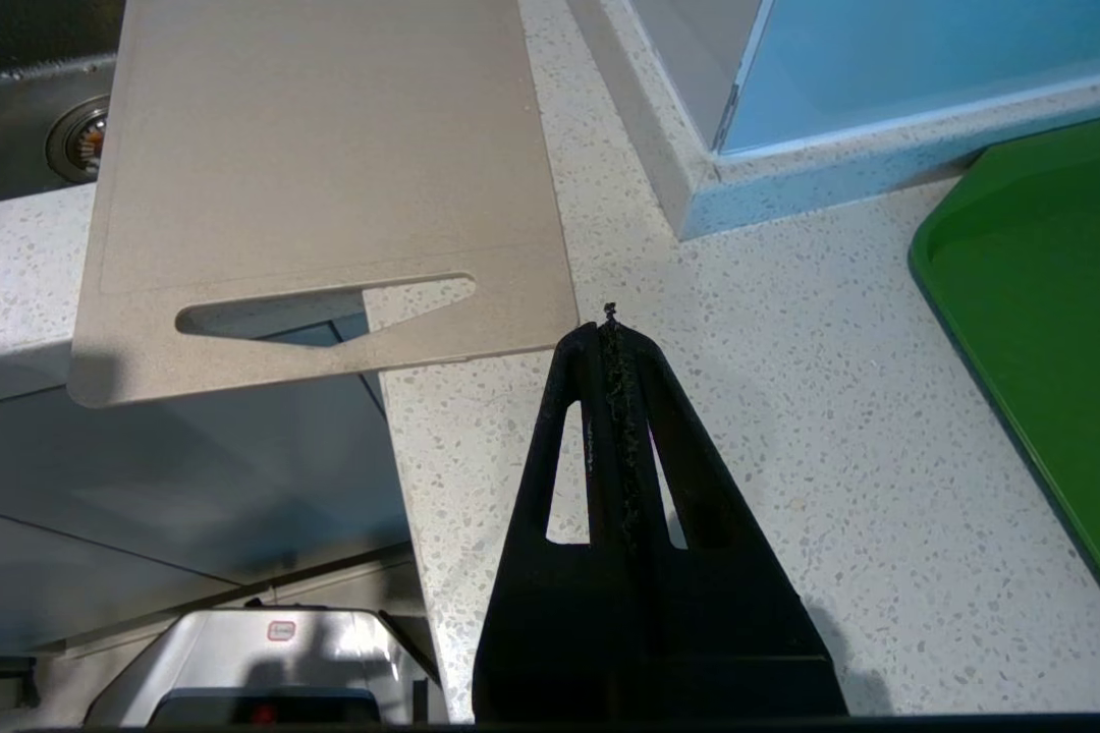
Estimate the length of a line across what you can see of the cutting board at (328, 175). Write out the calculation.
Physical size ≈ 24.9 cm
Edge pixels: (95, 205), (543, 148)
Size in the image = sqrt((543 - 95)^2 + (205 - 148)^2) = 452 px
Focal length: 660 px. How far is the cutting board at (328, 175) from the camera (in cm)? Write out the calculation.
Distance = focal length * physical size / size in the image = 660 * 24.9 / 452 = 36.4 cm
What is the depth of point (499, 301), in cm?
33.8
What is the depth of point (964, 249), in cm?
35.7
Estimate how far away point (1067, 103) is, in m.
0.347
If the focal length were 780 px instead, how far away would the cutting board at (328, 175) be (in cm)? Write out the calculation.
Distance = focal length * physical size / size in the image = 780 * 24.9 / 452 = 43.0 cm
